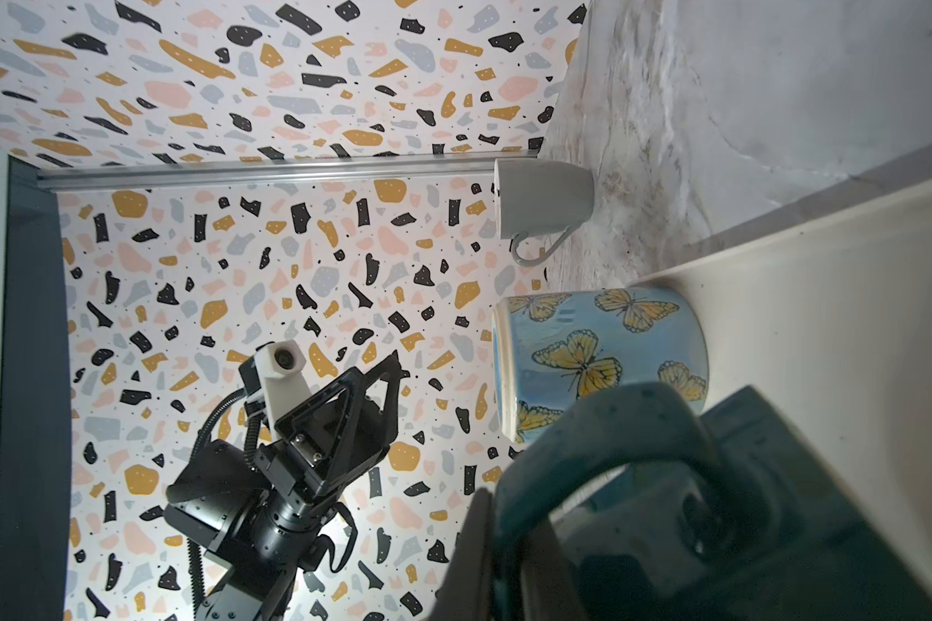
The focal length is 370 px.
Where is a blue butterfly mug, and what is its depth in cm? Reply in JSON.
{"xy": [578, 344], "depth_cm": 20.2}
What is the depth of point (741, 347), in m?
0.179
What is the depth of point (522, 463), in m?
0.078
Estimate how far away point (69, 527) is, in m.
0.715
